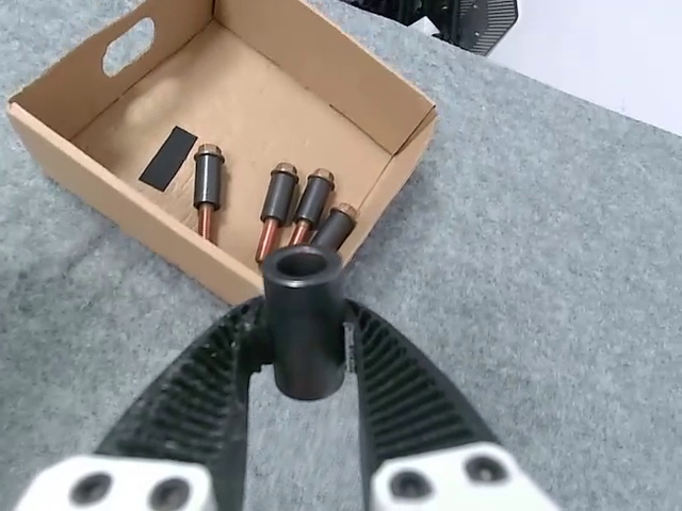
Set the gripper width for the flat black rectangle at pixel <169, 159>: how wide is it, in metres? 0.019 metres.
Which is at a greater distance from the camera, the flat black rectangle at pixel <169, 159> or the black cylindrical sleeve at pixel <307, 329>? The flat black rectangle.
